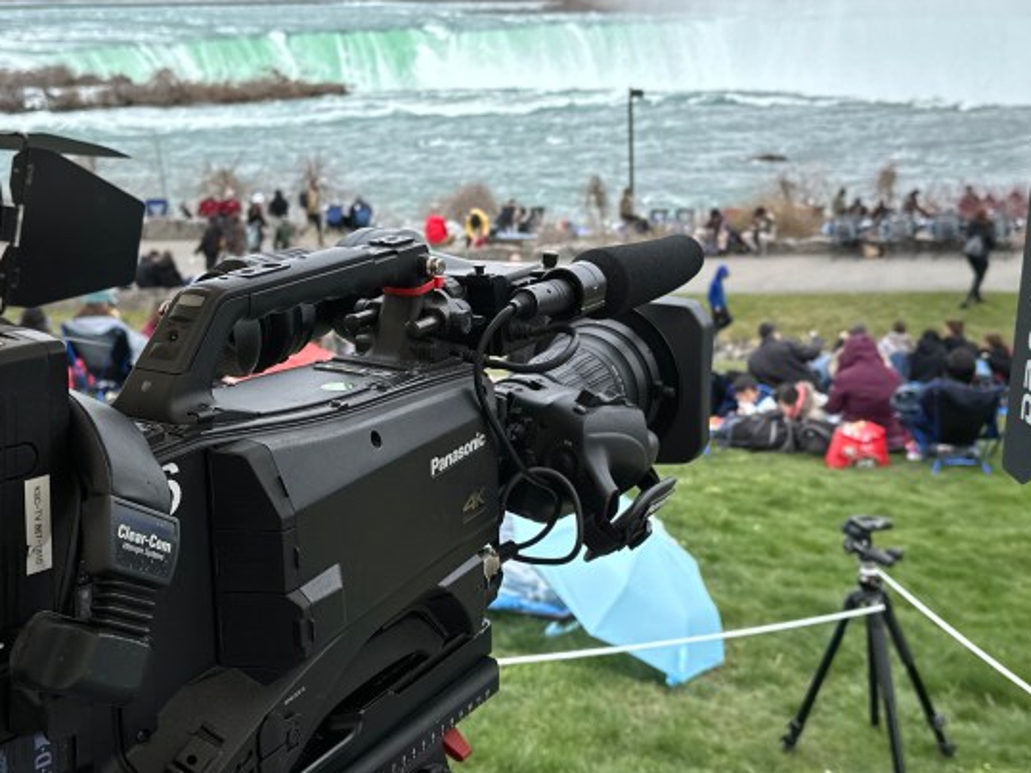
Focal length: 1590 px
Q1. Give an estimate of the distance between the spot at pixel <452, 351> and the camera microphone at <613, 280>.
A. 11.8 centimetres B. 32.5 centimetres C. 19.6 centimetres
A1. A

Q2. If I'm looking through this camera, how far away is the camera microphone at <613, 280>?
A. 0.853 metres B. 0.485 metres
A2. A

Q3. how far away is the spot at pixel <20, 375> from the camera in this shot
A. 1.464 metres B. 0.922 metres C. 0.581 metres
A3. C

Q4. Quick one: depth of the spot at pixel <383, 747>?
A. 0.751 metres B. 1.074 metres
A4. A

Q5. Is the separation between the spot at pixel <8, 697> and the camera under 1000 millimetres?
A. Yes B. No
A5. A

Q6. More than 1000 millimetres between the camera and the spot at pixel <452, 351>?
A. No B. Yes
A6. A

